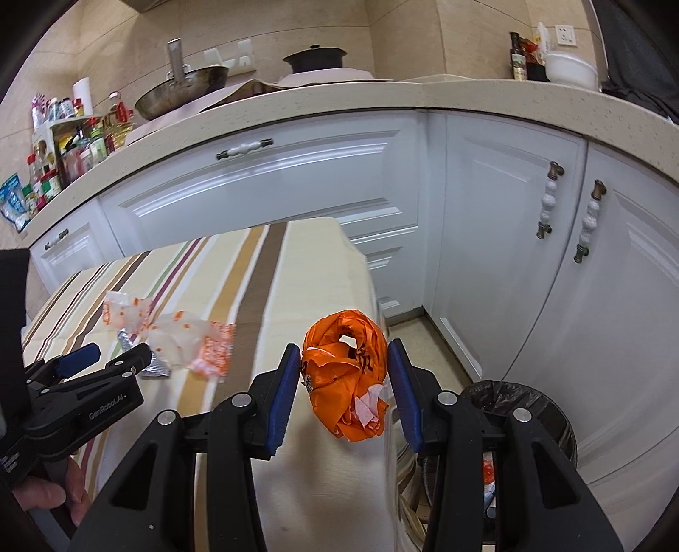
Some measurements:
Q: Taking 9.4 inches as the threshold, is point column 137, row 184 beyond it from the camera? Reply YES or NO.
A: YES
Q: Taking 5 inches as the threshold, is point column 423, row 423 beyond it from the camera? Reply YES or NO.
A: NO
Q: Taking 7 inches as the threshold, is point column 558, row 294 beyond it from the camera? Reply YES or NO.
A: YES
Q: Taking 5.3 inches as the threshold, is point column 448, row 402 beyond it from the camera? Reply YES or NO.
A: NO
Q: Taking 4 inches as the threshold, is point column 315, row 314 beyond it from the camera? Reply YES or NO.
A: YES
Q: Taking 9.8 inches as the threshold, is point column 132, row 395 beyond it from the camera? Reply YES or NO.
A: NO
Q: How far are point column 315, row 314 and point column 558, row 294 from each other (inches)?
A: 14.9 inches
